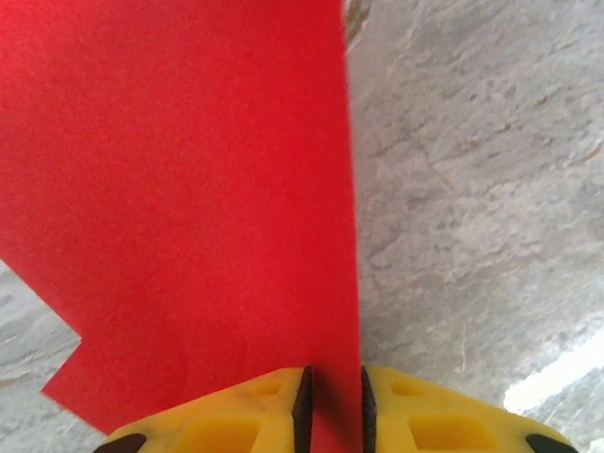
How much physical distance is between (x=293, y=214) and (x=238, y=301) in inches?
1.07

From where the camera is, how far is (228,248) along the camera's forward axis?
117mm

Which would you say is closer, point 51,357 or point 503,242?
point 503,242

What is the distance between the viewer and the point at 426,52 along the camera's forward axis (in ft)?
0.351

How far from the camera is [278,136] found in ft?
0.370

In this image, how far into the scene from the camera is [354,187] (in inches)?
4.34

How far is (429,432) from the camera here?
0.068 metres

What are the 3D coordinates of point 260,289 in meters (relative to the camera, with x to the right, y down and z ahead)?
(-0.011, 0.016, 0.116)

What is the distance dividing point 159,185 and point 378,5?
7.3cm

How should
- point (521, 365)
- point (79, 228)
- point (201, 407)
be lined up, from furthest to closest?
point (79, 228) > point (521, 365) > point (201, 407)

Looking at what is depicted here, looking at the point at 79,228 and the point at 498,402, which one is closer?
the point at 498,402

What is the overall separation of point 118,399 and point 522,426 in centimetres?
10.4

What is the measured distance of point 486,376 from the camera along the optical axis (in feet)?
0.339

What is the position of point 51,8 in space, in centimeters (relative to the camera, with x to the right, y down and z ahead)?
(-6.5, -5.7, 11.8)

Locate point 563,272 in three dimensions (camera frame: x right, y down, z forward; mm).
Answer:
(62, 11, 100)

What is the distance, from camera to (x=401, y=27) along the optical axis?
108 millimetres

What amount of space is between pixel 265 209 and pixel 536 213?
0.218 ft

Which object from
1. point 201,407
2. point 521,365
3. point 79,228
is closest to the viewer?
point 201,407

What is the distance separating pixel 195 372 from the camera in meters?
0.120

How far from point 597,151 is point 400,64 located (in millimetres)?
51

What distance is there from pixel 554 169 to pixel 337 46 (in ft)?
0.199

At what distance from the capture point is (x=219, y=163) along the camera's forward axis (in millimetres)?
116
